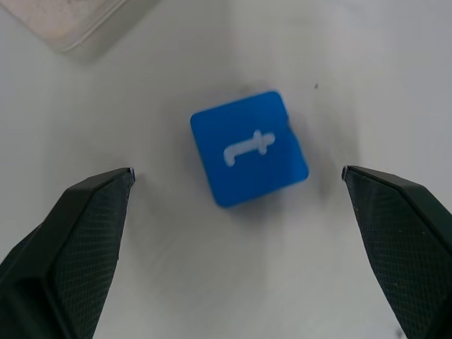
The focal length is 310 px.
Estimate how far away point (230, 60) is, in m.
0.120
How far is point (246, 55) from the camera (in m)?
0.120
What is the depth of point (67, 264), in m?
0.060
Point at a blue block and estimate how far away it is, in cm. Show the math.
Position in the image: (249, 149)
Edge pixels: (234, 101), (264, 193)
Size in pixels = √((264 − 234)² + (193 − 101)²) = 97 px
Real size ≈ 3.1 cm
Depth = focal length × real size / size in pixels = 310 × 3.1 / 97 = 9.9 cm
